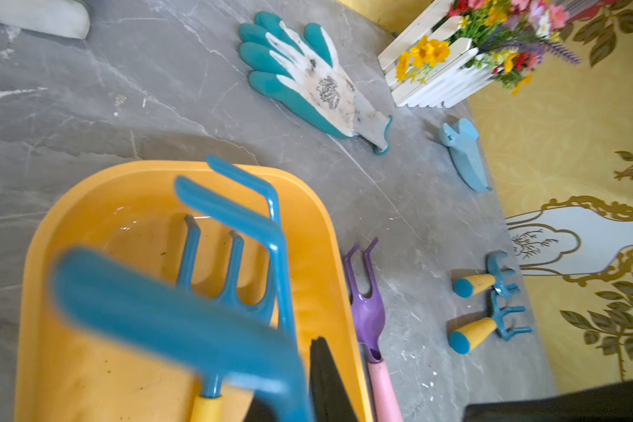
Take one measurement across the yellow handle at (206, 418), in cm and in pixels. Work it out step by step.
Real size ~ 1.9 cm
Opposite edges: (190, 416), (220, 421)
Size in pixels = sqrt((220 - 190)**2 + (421 - 416)**2) = 30 px
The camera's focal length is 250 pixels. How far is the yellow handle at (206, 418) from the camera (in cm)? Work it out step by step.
Distance from the camera = focal length * real size / size in pixels = 250 * 1.9 / 30 = 15.8 cm
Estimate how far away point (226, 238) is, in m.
0.210
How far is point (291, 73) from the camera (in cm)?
27.9
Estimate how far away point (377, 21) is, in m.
0.499
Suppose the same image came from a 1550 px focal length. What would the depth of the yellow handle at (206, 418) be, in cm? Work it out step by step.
Distance from the camera = focal length * real size / size in pixels = 1550 * 1.9 / 30 = 98.2 cm
